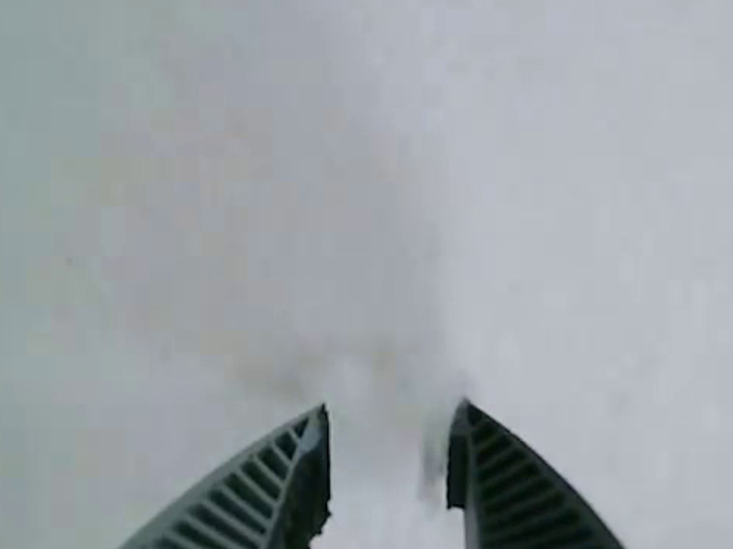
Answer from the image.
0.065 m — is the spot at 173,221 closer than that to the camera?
No

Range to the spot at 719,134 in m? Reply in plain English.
Close to 0.130 m.

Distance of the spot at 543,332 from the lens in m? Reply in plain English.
The spot at 543,332 sits about 0.135 m away.

